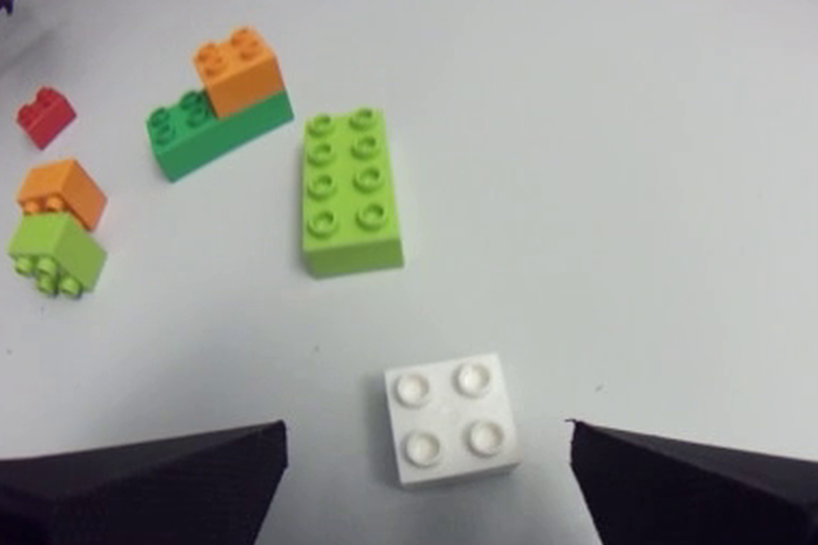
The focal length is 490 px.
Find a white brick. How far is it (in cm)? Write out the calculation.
Location: (451, 418)
Edge pixels: (392, 429), (512, 409)
Apparent span = sqrt((512 - 392)^2 + (429 - 409)^2) = 122 px
Physical span ≈ 3.2 cm
Depth = focal length * physical span / apparent span = 490 * 3.2 / 122 = 12.9 cm
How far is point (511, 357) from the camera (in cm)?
15.3
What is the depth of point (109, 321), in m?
0.161
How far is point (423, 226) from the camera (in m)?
0.176
